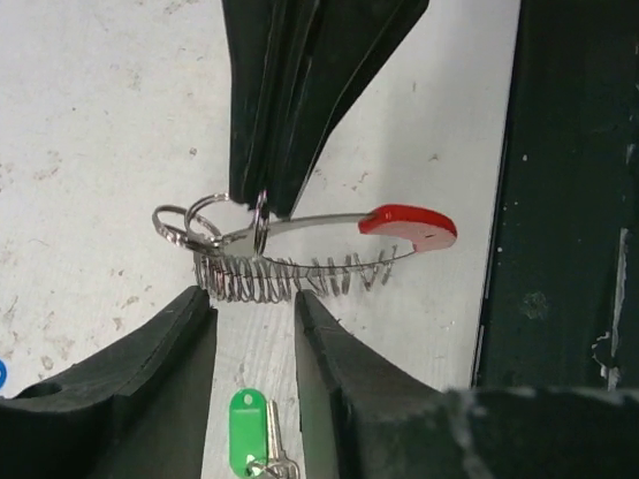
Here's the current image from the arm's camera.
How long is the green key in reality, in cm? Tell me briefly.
The object referred to as the green key is roughly 5.0 cm long.
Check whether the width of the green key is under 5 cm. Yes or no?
yes
